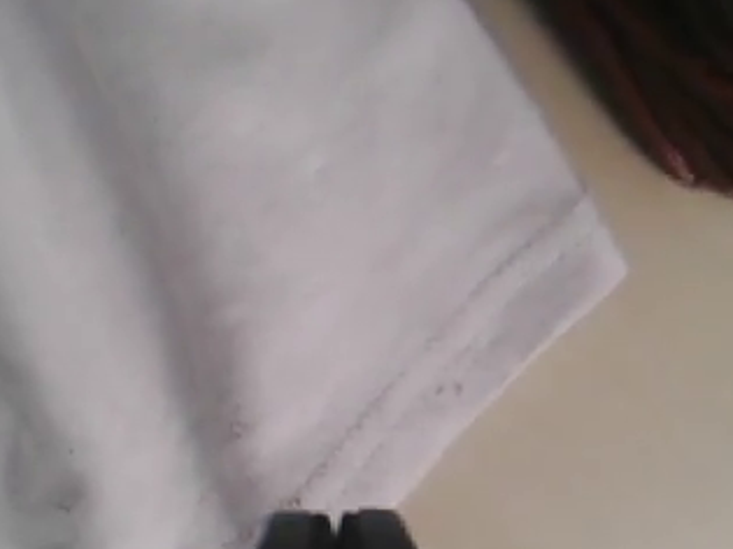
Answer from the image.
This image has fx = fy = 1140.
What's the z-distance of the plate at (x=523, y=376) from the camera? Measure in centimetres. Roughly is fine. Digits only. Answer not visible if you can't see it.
not visible
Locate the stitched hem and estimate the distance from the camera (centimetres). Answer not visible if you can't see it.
(x=378, y=419), 25 centimetres
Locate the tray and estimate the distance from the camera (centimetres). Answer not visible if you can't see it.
not visible
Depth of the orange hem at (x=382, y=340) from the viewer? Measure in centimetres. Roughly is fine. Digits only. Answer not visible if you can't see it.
not visible
